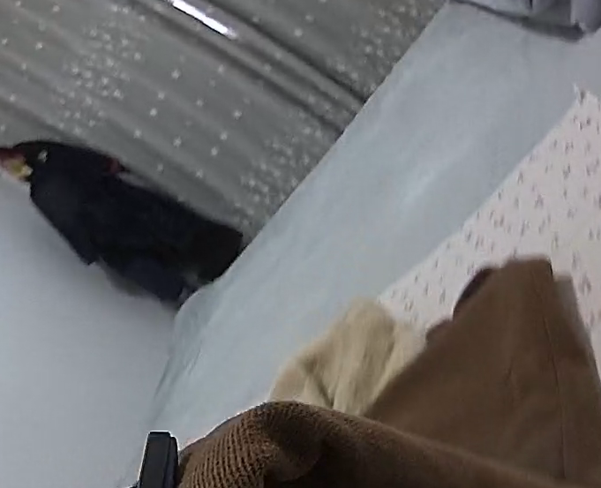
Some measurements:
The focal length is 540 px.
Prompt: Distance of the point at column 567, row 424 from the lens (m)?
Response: 0.32 meters

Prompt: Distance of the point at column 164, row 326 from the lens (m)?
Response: 2.75 meters

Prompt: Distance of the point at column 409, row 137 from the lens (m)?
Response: 1.06 meters

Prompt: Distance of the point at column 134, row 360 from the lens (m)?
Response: 2.46 meters

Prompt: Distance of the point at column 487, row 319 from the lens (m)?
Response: 0.45 meters

